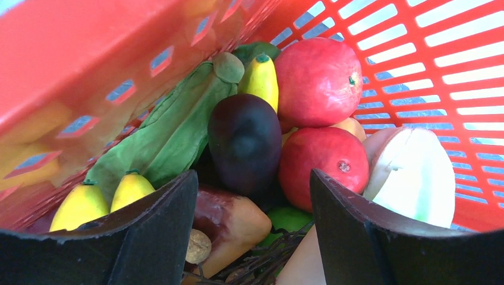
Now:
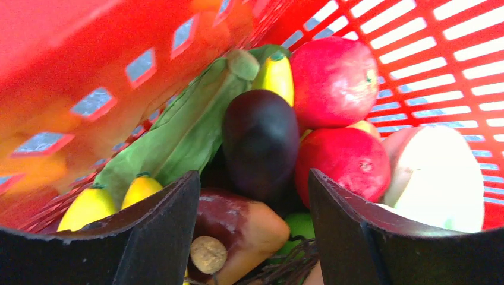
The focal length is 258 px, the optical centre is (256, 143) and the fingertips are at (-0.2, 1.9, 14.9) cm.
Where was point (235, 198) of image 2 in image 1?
[220, 194]
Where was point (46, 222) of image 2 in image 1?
[41, 213]
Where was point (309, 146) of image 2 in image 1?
[293, 146]
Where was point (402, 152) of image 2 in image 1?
[381, 152]
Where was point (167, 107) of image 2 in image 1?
[156, 107]
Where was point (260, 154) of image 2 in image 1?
[245, 154]
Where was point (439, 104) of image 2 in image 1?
[418, 106]
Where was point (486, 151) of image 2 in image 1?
[461, 152]
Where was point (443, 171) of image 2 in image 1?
[418, 171]
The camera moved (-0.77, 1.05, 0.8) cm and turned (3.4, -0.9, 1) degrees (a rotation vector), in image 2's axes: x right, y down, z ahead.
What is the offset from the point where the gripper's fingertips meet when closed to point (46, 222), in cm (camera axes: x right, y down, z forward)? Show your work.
Same point in image 1: (41, 213)
Lens distortion: small, but the shift is too small to rely on once the turn is undone
Depth: about 18.5 cm
Right of the camera: about -15.3 cm
Down from the camera: about 5.8 cm
From the fingertips = (right, down, depth) - fingertips = (-15.3, 5.8, 18.5) - (-0.2, 1.9, 14.9) = (-15.1, 3.9, 3.6) cm
Would the fingertips close on that exact spot? no
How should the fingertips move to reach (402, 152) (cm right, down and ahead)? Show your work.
Same point in image 1: (381, 152)
Lens distortion: small
Corrected for the turn = (381, 152) rotated by (-3.4, 0.9, -1) degrees = (387, 165)
Disparity in x = 387 - 402 = -15 px
Pixels from centre = 387 - 256 = 131 px
Depth = (focal length * move right - pixels from centre * move ahead) / disparity = (258 * (-0.77) - 131 * 0.8) / (-15) = (-198.66 - 104.8) / (-15) = -303.46 / (-15) = 20.2 cm
Right of the camera = (x - centre x) * depth / focal length = (402 - 256) * 20.2 / 258 = 11.4 cm
Down from the camera = (y - centre y) * depth / focal length = (152 - 143) * 20.2 / 258 = 0.7 cm
From the fingertips = (right, down, depth) - fingertips = (11.4, 0.7, 20.2) - (-0.2, 1.9, 14.9) = (11.6, -1.2, 5.3) cm
Would the fingertips close on that exact spot? no
